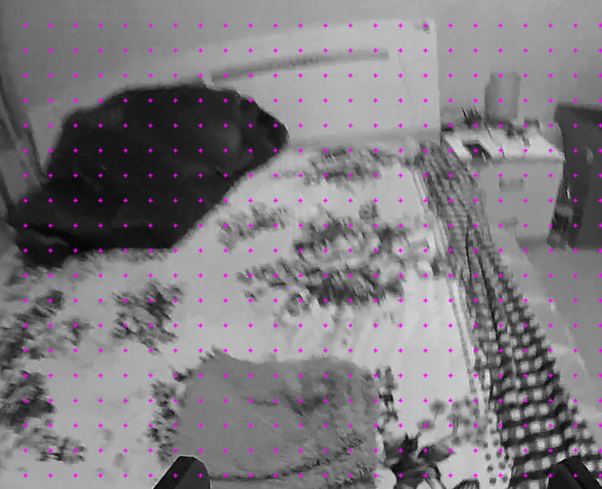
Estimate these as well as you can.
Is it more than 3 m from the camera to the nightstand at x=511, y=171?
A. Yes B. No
B. No
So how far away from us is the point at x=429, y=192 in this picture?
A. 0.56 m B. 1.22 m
B. 1.22 m
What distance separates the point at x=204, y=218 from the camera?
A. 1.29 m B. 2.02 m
A. 1.29 m
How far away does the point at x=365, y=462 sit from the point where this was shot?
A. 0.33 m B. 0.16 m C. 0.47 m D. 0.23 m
C. 0.47 m
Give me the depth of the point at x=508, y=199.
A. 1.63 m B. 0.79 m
A. 1.63 m
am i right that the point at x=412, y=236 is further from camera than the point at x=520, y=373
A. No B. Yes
B. Yes
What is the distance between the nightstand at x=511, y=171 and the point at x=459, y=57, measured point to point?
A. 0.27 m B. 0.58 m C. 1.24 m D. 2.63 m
B. 0.58 m
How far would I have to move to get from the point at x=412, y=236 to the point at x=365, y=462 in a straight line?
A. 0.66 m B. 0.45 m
A. 0.66 m
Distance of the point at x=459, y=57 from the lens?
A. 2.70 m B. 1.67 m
B. 1.67 m
